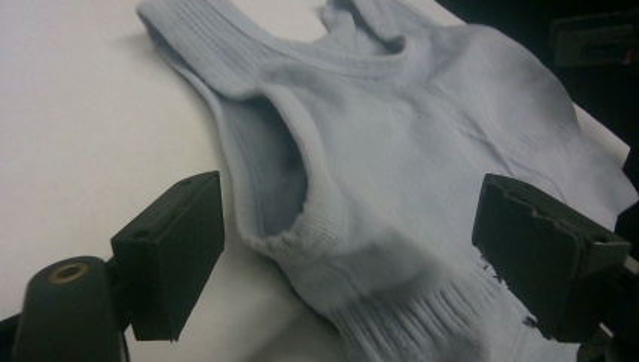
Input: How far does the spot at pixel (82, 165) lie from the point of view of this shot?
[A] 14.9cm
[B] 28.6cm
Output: A
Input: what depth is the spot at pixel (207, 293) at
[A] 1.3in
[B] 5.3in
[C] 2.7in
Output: B
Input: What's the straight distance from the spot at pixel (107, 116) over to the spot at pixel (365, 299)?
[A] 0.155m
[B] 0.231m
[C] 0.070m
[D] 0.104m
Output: A
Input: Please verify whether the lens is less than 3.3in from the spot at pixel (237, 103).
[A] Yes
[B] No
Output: B
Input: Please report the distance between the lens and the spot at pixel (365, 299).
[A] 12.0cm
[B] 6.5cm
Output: A
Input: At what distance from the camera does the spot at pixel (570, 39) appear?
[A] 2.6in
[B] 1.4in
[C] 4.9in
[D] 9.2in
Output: D
